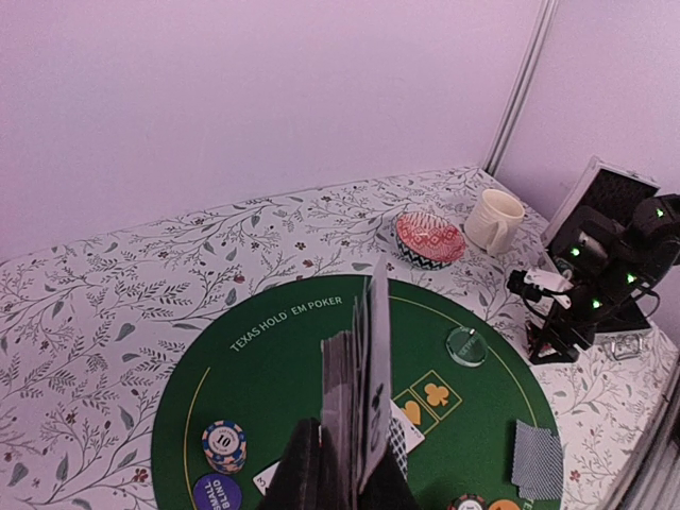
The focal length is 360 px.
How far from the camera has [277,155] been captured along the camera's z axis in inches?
23.69

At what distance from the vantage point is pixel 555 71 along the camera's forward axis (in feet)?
2.298

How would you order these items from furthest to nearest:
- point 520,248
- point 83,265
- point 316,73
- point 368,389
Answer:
point 520,248 → point 316,73 → point 83,265 → point 368,389

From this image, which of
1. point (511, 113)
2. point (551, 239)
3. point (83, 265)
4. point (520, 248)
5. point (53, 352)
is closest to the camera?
point (53, 352)

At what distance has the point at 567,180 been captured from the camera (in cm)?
75.7

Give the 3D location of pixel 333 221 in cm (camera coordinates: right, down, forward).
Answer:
(-0.7, -5.1, 62.6)

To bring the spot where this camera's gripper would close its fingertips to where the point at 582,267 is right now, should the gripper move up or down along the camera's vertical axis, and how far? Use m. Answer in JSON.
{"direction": "up", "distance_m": 0.033}

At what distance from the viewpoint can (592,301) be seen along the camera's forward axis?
37.1cm

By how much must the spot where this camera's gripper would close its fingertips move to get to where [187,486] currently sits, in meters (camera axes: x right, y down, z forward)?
(-0.144, 0.174, 0.184)

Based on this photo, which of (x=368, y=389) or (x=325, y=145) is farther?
(x=325, y=145)

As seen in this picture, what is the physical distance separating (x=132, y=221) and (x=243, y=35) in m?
0.336

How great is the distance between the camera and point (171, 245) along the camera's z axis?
1.688ft

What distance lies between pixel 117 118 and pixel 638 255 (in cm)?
66.7

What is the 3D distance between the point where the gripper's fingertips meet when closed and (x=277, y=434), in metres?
0.288

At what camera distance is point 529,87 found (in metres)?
0.777

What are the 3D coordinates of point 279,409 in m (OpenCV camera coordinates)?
(-0.061, 0.170, 0.361)

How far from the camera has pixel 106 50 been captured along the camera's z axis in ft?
1.137

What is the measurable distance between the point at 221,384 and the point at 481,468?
1.009 feet

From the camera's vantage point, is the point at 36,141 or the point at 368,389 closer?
the point at 368,389

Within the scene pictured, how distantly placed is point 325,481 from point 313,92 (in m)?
0.573

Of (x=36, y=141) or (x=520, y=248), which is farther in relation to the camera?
(x=520, y=248)

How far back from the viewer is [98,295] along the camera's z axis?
419mm

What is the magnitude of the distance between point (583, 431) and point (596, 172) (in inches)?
15.99

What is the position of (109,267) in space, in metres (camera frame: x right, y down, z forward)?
(-0.332, 0.024, 0.459)

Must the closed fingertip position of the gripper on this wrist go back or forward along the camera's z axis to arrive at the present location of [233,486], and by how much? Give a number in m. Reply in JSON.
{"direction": "forward", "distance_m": 0.191}

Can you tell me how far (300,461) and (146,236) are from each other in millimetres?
542

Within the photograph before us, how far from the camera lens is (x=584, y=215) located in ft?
1.126
